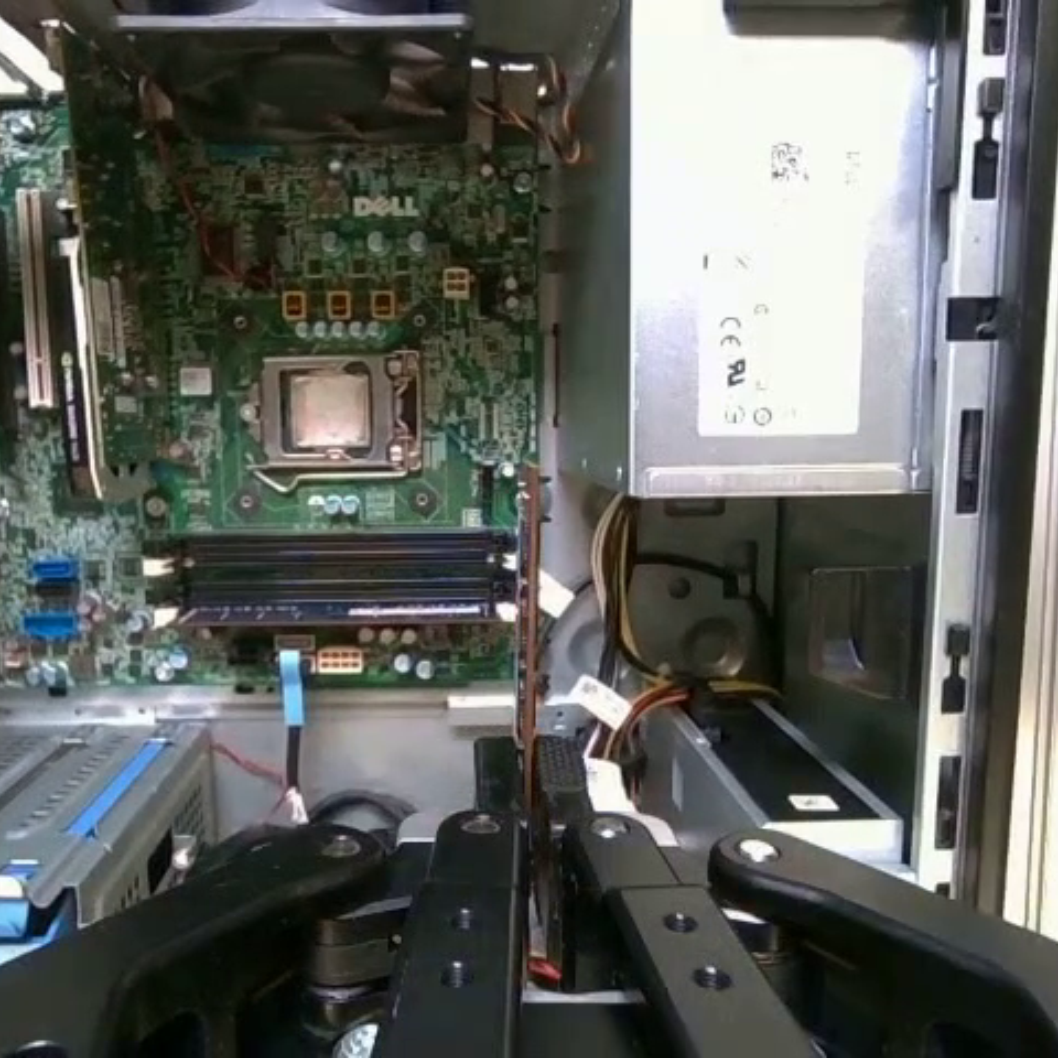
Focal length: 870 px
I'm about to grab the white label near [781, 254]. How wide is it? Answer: Approximately 1.7in
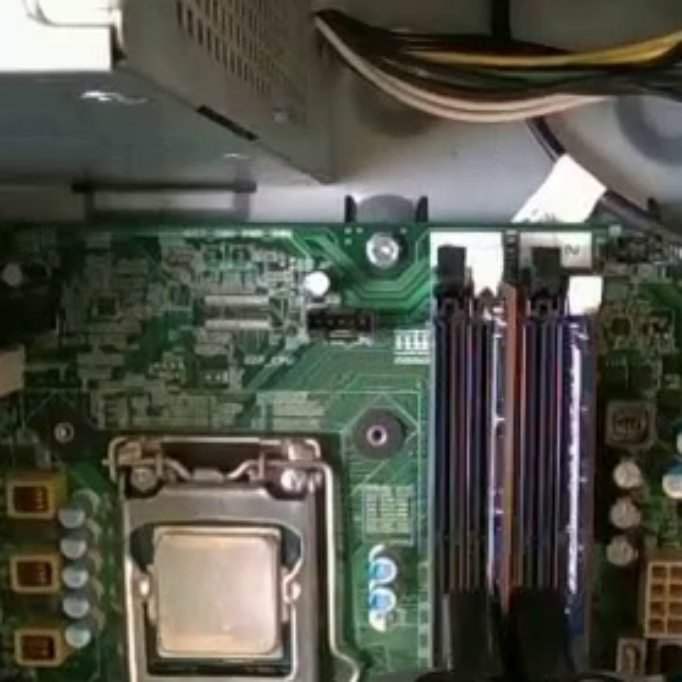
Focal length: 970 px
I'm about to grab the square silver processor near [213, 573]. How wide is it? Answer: Approximately 1.2in
